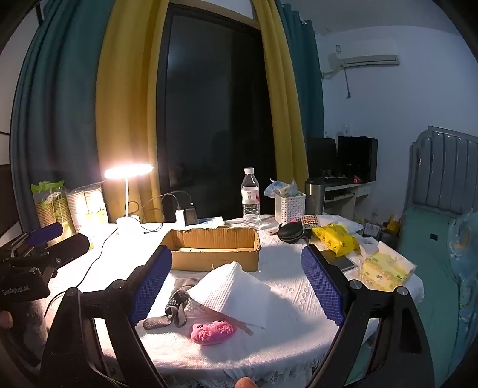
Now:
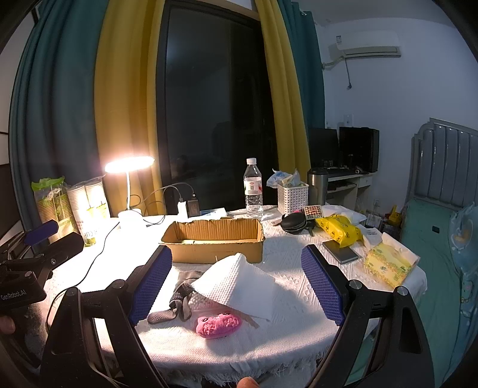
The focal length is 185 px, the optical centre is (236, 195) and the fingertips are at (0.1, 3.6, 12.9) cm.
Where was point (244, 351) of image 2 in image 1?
[238, 358]
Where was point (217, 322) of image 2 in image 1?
[211, 328]
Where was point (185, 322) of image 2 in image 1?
[180, 328]
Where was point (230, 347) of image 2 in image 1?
[224, 353]
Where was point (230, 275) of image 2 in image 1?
[225, 283]
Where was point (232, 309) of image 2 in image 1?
[227, 317]
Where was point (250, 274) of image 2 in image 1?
[245, 282]
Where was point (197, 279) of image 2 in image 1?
[193, 286]
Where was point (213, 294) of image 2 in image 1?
[208, 301]
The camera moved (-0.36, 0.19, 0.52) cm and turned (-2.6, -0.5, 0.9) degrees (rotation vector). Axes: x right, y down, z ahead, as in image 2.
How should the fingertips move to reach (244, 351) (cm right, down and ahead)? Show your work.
Match in image 1: (238, 358)
Lens distortion: too large to triangulate
Depth by eye ≈ 20.8 cm
Right of the camera ≈ 1.2 cm
Down from the camera ≈ 24.3 cm
Offset = (right, down, depth) - fingertips = (1.2, 24.3, 20.8) - (0.1, 3.6, 12.9) = (1.1, 20.7, 7.9) cm
Between the fingers? no
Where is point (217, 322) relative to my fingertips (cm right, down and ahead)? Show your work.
Match in image 1: (211, 328)
Lens distortion: too large to triangulate
Depth by eye ≈ 23.9 cm
Right of the camera ≈ -3.0 cm
Down from the camera ≈ 20.0 cm
Offset = (right, down, depth) - fingertips = (-3.0, 20.0, 23.9) - (0.1, 3.6, 12.9) = (-3.1, 16.4, 11.0) cm
Between the fingers? no
